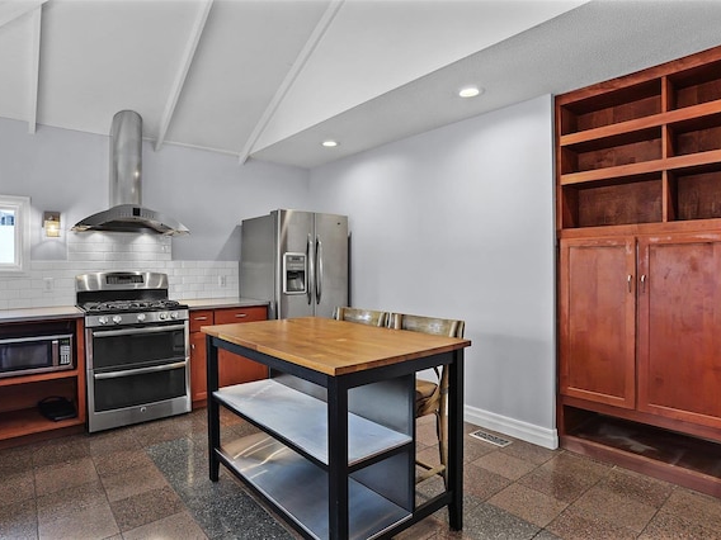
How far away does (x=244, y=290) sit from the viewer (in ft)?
15.9

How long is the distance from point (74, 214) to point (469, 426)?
12.7 ft

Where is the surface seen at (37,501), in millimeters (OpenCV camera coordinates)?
(-1746, 1251, 2361)

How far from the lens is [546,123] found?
319 cm

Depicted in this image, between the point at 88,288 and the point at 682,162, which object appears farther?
the point at 88,288

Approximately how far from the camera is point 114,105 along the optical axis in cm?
383

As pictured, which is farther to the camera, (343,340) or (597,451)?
(597,451)

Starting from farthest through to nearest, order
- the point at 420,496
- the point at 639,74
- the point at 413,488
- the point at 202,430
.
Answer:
the point at 202,430, the point at 639,74, the point at 420,496, the point at 413,488

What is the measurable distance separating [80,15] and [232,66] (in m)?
1.08

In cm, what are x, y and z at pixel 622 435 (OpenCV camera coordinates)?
(181, 115, 316)

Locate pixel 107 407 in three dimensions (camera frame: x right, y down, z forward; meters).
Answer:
(-1.95, 1.06, 3.38)

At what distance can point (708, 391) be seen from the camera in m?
2.57

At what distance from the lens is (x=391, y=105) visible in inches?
135

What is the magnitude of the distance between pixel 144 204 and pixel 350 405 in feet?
10.5

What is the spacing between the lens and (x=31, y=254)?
147 inches

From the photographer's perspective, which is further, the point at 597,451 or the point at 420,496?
the point at 597,451

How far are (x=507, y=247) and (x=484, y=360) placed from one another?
913 millimetres

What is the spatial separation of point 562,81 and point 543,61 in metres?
0.37

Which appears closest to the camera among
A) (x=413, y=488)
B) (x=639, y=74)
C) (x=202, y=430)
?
(x=413, y=488)

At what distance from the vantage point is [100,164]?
4.08 m

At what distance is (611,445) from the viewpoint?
3.00 meters

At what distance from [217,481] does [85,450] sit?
116 centimetres

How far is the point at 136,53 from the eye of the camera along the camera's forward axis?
335 cm
